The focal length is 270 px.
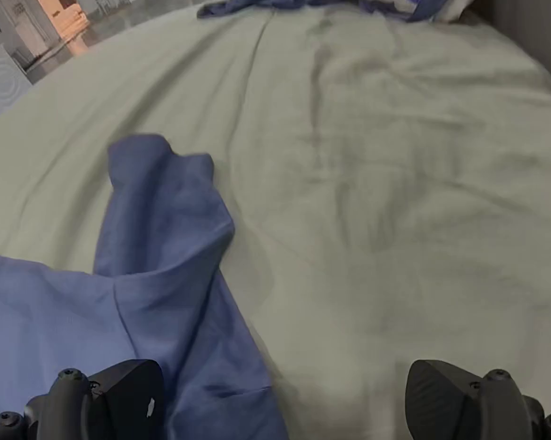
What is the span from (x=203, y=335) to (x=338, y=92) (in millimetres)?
194

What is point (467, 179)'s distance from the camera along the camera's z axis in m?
0.136

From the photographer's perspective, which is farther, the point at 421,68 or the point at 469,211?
the point at 421,68

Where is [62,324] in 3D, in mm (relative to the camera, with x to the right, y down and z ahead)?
(-175, 80, 161)

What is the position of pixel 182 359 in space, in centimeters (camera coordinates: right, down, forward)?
(-4.7, 6.8, 11.6)

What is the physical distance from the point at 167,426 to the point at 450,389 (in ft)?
0.500

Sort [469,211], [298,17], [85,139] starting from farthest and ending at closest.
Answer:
1. [298,17]
2. [85,139]
3. [469,211]

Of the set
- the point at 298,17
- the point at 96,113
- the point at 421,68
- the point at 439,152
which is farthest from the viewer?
the point at 298,17

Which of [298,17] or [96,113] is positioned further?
[298,17]

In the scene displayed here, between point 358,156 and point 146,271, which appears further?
point 358,156

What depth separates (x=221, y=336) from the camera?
117 millimetres

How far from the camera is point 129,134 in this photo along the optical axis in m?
0.222

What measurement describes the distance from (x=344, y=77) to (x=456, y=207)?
0.476ft

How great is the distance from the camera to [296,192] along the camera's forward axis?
0.152 meters

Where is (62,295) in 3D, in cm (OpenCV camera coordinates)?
(-16.3, 5.3, 15.7)

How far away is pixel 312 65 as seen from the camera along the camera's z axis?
224 millimetres

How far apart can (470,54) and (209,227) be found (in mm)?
320

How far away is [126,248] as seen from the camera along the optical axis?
0.447ft

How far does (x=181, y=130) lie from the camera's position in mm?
204

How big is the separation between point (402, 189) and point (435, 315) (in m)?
0.072

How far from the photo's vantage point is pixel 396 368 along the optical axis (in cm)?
9.7

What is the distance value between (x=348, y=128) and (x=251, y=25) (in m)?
0.270

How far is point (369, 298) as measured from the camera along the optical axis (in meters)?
0.115
